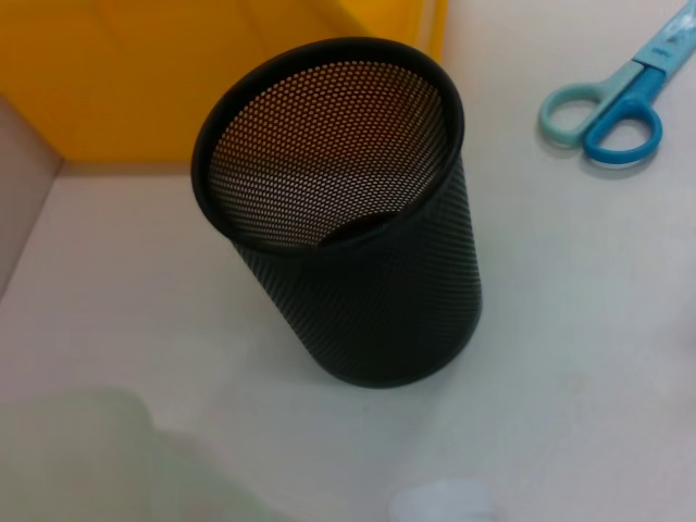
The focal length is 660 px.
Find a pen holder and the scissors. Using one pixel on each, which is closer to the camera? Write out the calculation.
Pen holder: at (327, 171), depth ≈ 26.0 cm
Scissors: at (624, 97), depth ≈ 29.5 cm
Depths: 26.0 < 29.5
Closer to the camera: pen holder
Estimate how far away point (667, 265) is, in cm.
25.7
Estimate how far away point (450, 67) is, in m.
0.341
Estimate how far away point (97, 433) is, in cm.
23.1
